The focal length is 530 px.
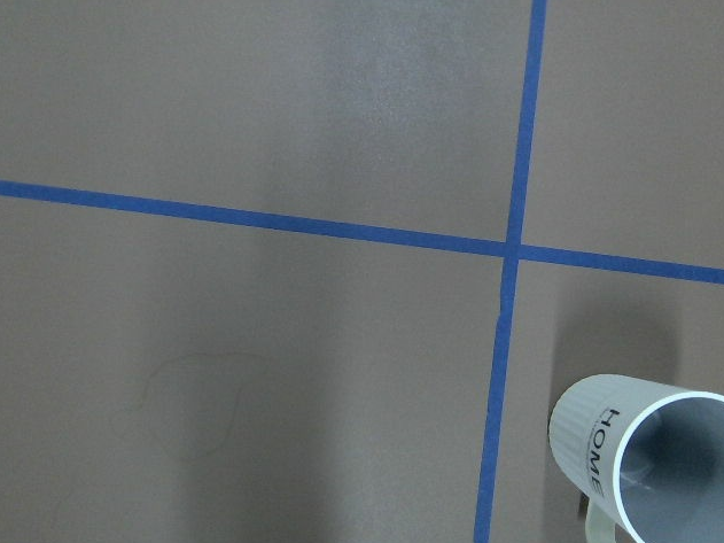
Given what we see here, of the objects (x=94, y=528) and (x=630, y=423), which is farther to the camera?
(x=94, y=528)

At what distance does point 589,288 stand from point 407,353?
0.126m

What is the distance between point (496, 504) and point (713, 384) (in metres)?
0.162

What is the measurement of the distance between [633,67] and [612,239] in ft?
0.389

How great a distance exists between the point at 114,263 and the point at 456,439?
252mm

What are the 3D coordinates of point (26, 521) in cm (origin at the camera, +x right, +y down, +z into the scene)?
(-21.5, 16.1, 34.0)

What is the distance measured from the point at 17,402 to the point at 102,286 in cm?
9.3

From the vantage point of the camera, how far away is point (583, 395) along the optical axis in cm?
31.5

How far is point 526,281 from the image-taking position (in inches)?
13.72

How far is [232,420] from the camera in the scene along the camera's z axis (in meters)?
0.344

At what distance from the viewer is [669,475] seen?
0.320 metres

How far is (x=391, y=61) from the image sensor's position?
359 millimetres

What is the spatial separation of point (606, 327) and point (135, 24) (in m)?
0.375

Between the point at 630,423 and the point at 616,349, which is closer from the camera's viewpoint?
the point at 630,423

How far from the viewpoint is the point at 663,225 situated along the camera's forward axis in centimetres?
35.0

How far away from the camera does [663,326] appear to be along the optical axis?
0.346m

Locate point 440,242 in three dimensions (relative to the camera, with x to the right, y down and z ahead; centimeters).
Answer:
(5.2, -1.9, 35.0)

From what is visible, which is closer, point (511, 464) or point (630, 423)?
point (630, 423)

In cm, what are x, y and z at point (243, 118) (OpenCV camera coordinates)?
(-7.9, -10.3, 35.7)

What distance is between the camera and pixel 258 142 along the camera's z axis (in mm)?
356

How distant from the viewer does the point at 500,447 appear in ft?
1.122
